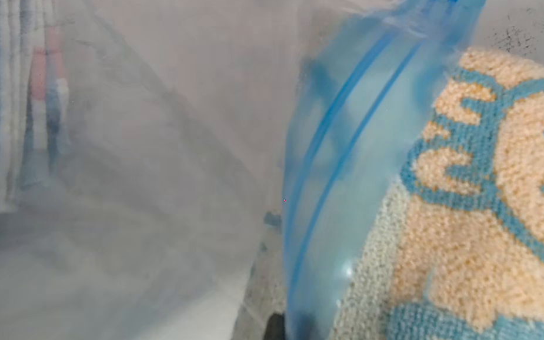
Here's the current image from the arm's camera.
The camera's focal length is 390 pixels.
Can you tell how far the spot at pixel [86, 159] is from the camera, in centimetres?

It's 24.8 cm away.

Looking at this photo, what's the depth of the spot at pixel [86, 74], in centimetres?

Approximately 25.6 cm.

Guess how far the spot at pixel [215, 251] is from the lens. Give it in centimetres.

About 25.2 cm from the camera.

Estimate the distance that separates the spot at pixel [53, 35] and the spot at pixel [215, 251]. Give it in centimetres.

My estimate is 16.8 cm.

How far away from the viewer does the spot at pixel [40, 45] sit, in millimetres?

Estimated at 246 mm.

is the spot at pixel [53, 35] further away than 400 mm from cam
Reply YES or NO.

NO

